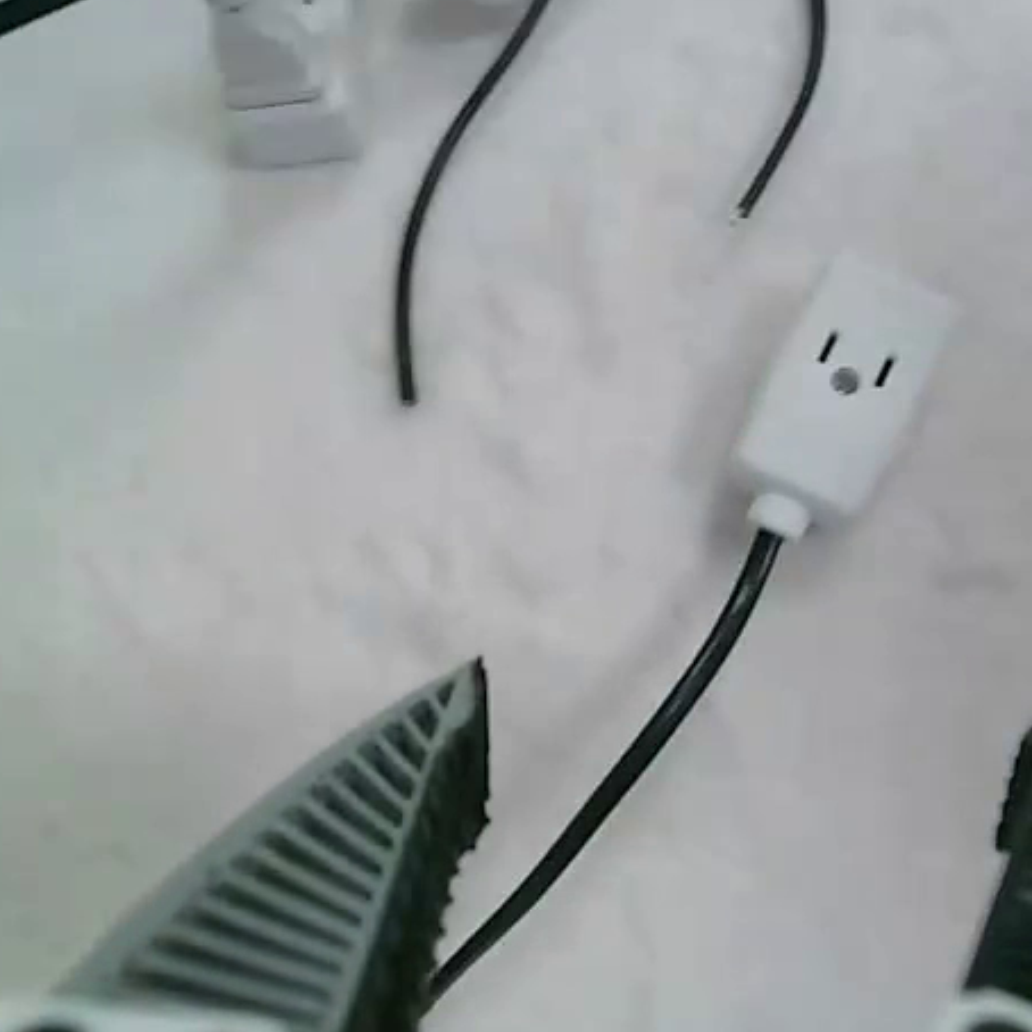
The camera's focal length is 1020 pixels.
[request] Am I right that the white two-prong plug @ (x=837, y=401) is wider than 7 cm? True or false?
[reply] False
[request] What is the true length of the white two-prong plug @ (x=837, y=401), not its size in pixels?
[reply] 6 cm
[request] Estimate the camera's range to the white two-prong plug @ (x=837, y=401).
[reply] 22 cm
